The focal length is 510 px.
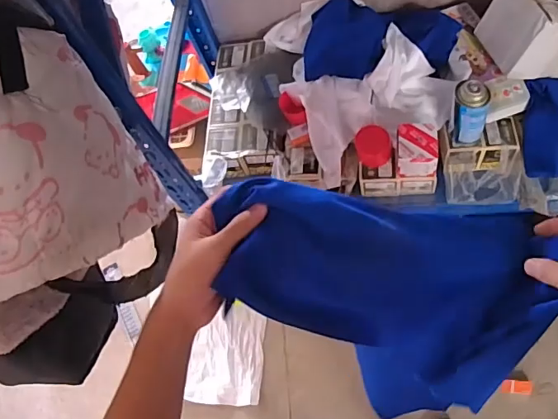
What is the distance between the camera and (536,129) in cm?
89.0

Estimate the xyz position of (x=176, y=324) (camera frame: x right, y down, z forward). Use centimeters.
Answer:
(-9.8, 10.6, 46.7)

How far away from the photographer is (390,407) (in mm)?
899

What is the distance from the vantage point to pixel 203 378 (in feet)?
5.436

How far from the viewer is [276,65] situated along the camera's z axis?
104.0 cm

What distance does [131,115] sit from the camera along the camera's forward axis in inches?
27.42

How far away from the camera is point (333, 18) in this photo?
0.930m

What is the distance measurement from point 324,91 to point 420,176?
23.6 cm

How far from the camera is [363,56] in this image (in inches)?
36.38

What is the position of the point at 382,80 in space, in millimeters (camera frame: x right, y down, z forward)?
(188, -247, 933)

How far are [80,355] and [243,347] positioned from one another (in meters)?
1.087

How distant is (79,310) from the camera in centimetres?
67.1

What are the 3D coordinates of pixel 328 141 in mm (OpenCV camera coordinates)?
(91, -128, 955)

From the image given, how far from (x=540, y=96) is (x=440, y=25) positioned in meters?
0.243

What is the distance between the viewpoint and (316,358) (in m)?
1.674

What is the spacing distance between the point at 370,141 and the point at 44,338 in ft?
2.121
